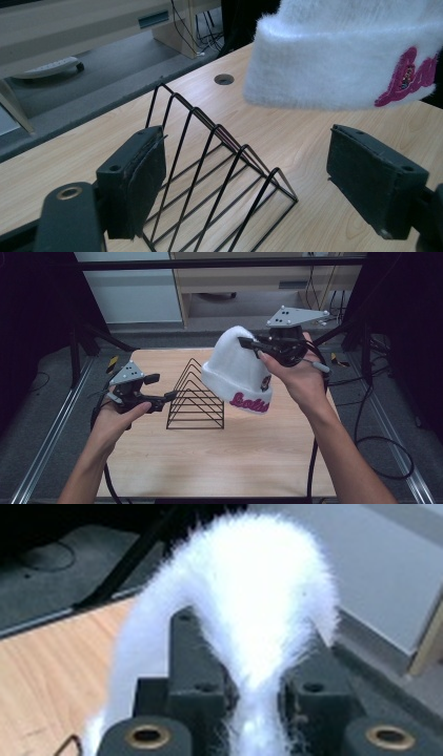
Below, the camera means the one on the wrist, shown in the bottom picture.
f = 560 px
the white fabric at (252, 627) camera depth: 10 cm.
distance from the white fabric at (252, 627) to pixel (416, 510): 148 cm.
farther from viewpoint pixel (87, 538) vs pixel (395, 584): Pixel (87, 538).
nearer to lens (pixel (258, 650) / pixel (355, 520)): Pixel (258, 650).
